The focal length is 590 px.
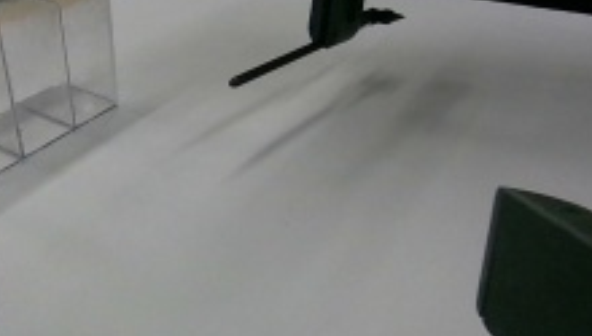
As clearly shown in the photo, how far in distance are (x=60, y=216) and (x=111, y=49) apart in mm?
123

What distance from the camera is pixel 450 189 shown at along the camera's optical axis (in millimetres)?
329

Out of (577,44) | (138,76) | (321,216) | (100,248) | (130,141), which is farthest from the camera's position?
(577,44)

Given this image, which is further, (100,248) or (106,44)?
(106,44)

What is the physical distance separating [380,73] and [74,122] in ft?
0.740

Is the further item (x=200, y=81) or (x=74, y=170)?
(x=200, y=81)

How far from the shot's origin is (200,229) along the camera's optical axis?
0.913 feet

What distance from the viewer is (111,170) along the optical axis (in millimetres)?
312

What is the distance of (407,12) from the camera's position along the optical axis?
563mm

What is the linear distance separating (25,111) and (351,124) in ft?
0.646

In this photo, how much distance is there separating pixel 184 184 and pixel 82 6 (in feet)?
0.382

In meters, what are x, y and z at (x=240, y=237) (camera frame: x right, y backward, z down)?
(-0.027, -0.278, 0.033)

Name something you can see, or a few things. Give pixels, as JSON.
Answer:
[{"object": "rod", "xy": [275, 63]}]

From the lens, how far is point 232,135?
0.355 m

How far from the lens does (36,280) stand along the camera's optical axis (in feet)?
0.779

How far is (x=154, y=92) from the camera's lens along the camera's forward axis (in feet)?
1.291

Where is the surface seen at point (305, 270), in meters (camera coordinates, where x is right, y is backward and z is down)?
(0.003, -0.265, 0.045)

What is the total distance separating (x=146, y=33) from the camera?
0.482 metres
